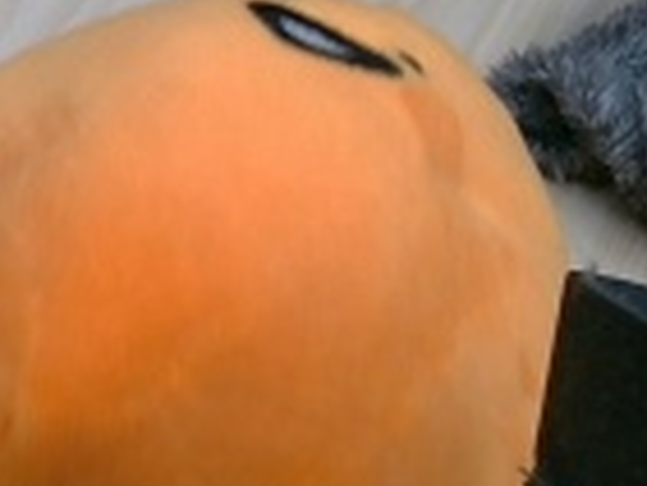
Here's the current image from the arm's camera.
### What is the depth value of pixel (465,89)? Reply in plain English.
15.4 cm, roughly.

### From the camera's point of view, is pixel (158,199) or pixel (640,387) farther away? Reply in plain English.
Farther: pixel (158,199)

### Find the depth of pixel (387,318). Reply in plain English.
13.1 cm from the camera.

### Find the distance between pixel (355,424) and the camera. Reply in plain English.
Looks like 12.7 cm.

